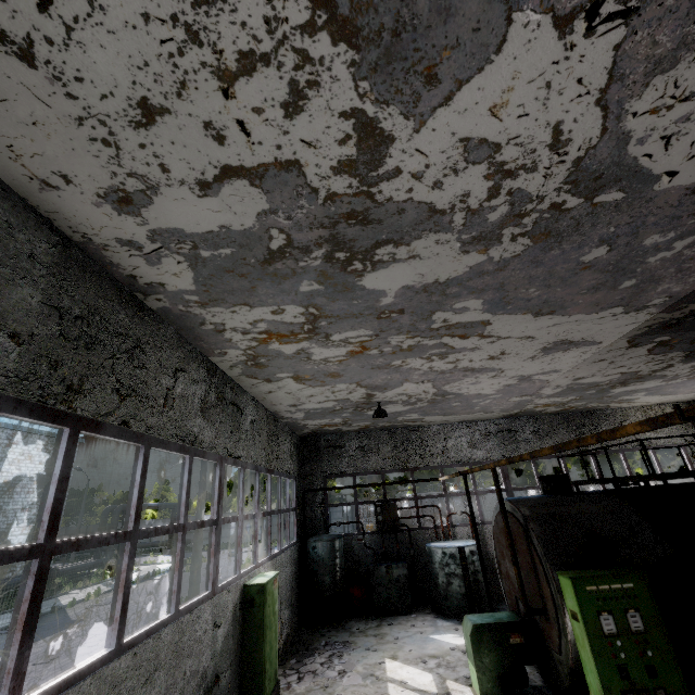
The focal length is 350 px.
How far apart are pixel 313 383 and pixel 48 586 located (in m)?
28.6

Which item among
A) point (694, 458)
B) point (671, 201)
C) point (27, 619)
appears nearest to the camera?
point (27, 619)

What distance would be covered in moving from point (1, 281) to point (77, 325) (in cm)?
86

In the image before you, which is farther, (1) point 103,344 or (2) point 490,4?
(1) point 103,344

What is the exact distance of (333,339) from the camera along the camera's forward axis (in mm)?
6766

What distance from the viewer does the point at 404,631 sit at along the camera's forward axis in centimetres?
1120

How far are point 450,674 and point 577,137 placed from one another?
11039 mm

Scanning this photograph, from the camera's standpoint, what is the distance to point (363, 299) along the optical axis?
5484 mm

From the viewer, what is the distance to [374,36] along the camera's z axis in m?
2.37

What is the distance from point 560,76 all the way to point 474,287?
9.79 feet

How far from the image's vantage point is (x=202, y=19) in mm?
2209

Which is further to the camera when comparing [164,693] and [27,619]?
[164,693]

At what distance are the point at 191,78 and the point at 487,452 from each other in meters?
16.5

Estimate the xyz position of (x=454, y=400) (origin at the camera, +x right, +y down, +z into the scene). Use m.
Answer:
(3.74, 1.84, 12.16)

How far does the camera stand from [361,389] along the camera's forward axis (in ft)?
32.9

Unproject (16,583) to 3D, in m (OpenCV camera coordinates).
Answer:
(-20.38, 14.56, 21.42)

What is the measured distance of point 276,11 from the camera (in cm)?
221

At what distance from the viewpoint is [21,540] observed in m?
26.4

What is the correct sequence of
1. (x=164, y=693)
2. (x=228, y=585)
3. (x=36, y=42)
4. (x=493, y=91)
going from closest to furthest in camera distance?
(x=36, y=42)
(x=493, y=91)
(x=164, y=693)
(x=228, y=585)

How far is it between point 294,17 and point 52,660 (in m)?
18.3

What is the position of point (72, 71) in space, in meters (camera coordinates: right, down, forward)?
(-1.91, -1.92, 2.41)

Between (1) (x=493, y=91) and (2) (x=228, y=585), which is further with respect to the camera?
(2) (x=228, y=585)

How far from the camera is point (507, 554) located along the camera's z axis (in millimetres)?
8781
